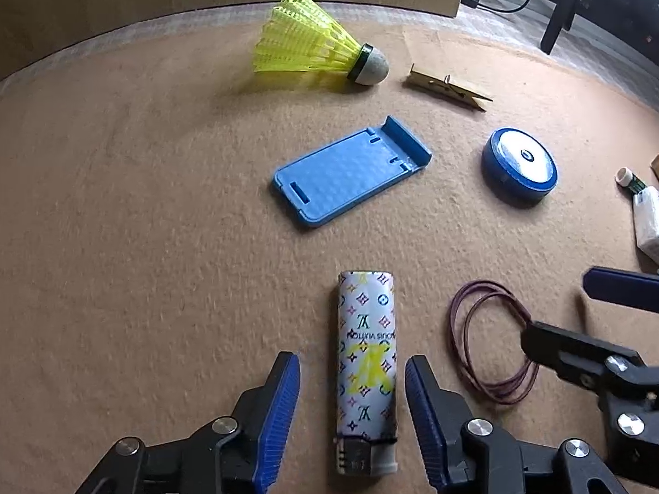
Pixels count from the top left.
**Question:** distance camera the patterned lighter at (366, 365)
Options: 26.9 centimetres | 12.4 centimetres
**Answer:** 12.4 centimetres

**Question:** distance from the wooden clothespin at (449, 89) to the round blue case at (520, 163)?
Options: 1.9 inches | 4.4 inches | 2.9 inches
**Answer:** 2.9 inches

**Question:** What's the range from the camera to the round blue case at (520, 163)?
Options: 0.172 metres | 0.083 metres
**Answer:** 0.172 metres

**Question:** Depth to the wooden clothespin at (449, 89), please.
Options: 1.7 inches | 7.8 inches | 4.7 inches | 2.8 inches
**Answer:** 7.8 inches

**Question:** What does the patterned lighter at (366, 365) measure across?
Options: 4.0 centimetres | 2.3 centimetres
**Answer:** 2.3 centimetres

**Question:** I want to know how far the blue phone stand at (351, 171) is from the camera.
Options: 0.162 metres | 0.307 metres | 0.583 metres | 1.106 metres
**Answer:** 0.162 metres

